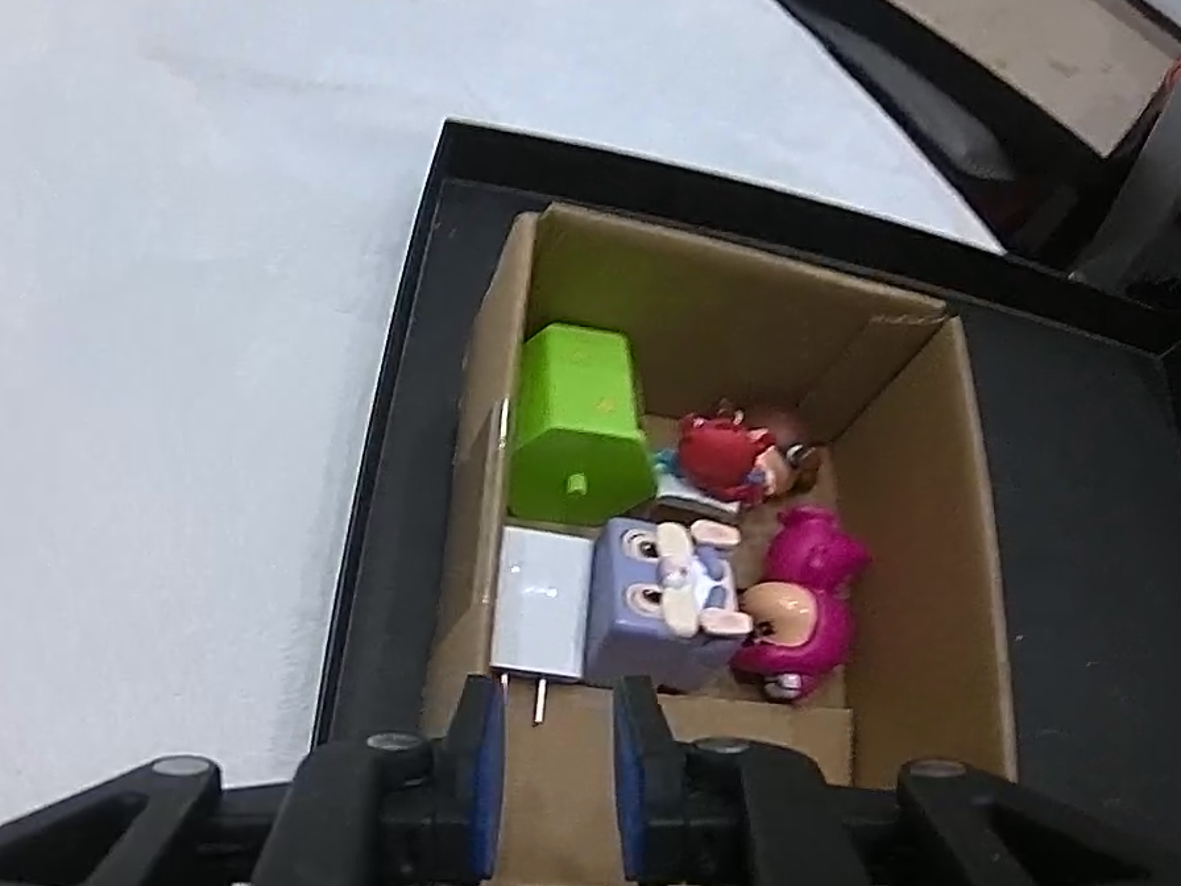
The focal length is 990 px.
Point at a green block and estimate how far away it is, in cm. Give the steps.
Pixel: (576, 463)
Edges: (581, 327), (581, 524)
Apparent span = 524 − 327 = 197 px
Actual span ≈ 6.4 cm
Depth = focal length × actual span ÷ apparent span = 990 × 6.4 ÷ 197 = 32.2 cm
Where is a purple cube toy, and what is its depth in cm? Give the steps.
Pixel: (664, 619)
Edges: (664, 685), (676, 524)
Apparent span = √((676 − 664)² + (685 − 524)²) = 161 px
Actual span ≈ 5.0 cm
Depth = focal length × actual span ÷ apparent span = 990 × 5.0 ÷ 161 = 30.7 cm
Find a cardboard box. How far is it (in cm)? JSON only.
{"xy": [722, 321], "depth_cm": 32.1}
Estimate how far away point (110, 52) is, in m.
0.41
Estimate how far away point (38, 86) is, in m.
0.40
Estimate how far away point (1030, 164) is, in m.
0.56
